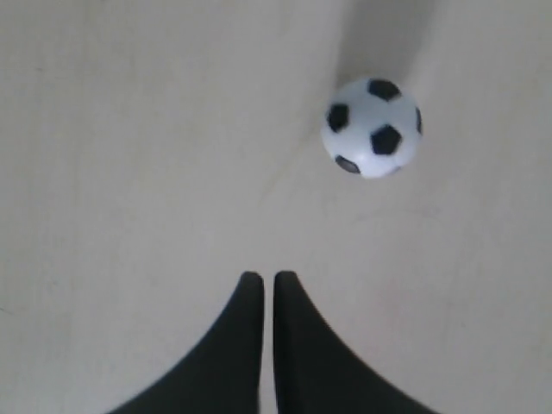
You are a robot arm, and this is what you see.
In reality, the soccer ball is 3.3 centimeters wide.
